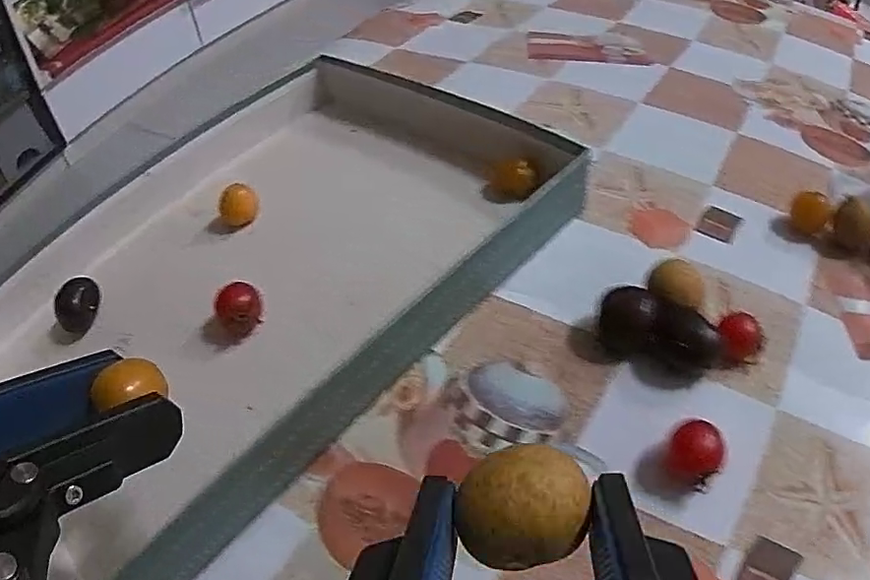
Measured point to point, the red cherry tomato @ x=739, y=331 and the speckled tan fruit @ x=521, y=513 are sixteen centimetres apart.
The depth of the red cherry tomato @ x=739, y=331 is twenty-three centimetres.
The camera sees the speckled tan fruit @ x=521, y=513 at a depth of eleven centimetres.
